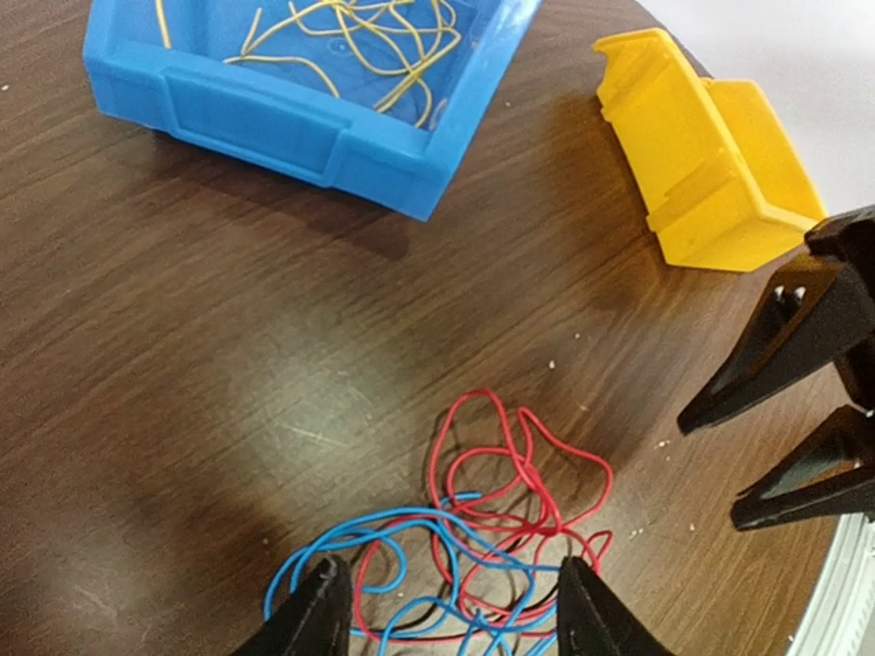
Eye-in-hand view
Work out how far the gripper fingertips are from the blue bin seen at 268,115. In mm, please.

152 mm

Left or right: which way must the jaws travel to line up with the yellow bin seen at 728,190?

right

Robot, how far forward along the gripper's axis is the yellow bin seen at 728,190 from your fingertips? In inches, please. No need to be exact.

6 in

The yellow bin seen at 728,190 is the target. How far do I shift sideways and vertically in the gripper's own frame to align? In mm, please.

right 141 mm, up 75 mm

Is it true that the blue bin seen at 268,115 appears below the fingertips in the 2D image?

no

